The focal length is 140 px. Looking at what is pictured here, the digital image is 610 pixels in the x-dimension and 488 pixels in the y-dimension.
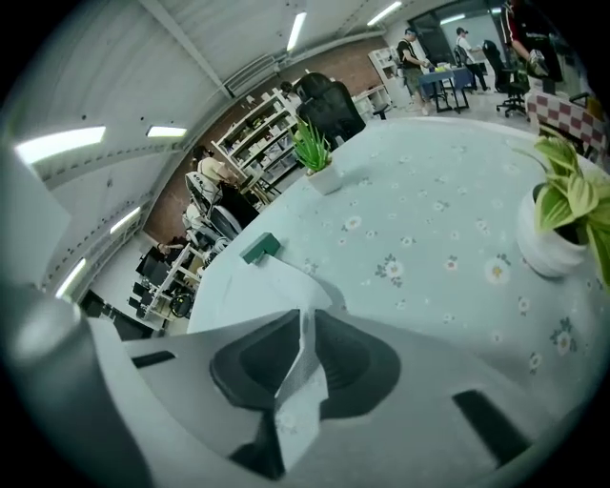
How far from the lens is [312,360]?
0.359 feet

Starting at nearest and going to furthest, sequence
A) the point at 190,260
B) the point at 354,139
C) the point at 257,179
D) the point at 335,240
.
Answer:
the point at 335,240 → the point at 354,139 → the point at 257,179 → the point at 190,260

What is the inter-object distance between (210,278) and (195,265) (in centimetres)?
261.6

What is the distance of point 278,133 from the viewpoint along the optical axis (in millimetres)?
3231

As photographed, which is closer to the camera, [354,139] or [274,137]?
[354,139]

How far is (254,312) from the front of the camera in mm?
165

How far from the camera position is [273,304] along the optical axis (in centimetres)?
15.6

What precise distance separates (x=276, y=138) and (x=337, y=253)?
4238 millimetres

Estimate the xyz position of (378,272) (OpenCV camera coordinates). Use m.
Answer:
(0.063, 0.029, 0.117)

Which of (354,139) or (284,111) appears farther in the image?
(284,111)

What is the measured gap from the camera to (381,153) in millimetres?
231

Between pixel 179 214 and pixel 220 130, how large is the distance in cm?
285.2

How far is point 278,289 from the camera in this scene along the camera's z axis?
0.530 ft

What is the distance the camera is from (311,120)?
1.011m

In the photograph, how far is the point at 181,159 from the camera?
3069 millimetres

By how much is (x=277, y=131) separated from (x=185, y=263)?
12.404 feet

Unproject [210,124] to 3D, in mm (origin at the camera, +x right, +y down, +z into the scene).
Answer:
(-2675, -3200, 2884)
